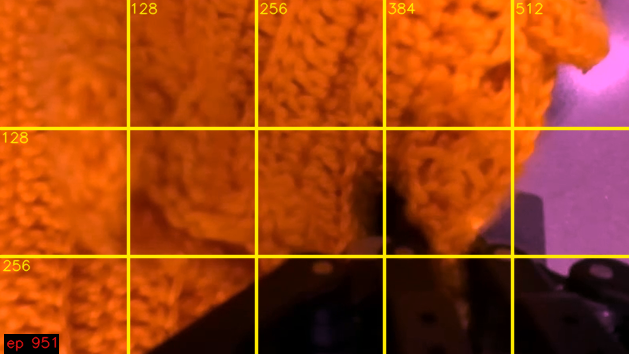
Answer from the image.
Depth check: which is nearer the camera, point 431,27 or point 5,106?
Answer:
point 431,27
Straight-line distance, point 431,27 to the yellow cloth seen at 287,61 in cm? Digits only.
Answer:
3.6
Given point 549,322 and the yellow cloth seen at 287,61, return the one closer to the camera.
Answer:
point 549,322
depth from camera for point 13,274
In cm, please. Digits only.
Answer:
15.3
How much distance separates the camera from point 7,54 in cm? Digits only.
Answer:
15.8
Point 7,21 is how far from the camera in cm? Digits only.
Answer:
15.9
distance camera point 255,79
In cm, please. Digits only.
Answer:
15.0
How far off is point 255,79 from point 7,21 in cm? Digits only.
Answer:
7.1
